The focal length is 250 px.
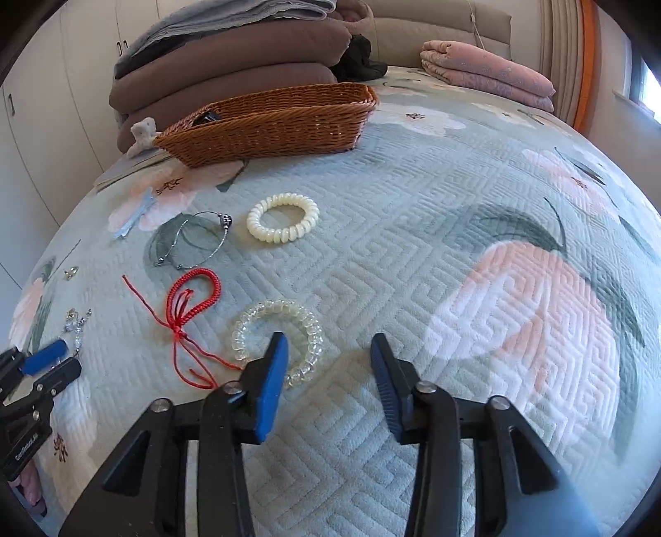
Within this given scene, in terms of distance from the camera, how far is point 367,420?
10.2 centimetres

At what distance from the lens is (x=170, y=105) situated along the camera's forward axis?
16.35 inches

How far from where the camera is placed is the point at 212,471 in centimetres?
4.2

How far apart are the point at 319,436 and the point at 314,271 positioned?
0.321 feet

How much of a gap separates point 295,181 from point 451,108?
1.568 feet

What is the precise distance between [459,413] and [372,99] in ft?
0.937

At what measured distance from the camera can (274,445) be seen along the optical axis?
96mm

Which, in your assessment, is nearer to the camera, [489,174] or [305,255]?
[305,255]

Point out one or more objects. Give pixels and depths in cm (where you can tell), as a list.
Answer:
- wicker basket (272,123): 22.7 cm
- silver wire bangle (198,239)
- clear coil hair tie (285,326)
- cream coil hair tie (283,223)
- red cord bracelet (193,298)

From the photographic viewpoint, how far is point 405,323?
0.431 feet

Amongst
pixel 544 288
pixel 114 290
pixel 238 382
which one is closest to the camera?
pixel 238 382

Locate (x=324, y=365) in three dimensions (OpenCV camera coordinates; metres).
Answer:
(-0.002, 0.045, 0.121)

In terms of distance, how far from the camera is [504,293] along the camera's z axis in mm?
135

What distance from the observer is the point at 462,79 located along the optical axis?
715 mm

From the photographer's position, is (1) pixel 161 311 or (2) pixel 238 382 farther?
(1) pixel 161 311

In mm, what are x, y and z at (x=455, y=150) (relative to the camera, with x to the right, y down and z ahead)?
(163, -160, 270)

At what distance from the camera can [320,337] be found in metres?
0.131

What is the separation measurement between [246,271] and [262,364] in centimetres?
8.7
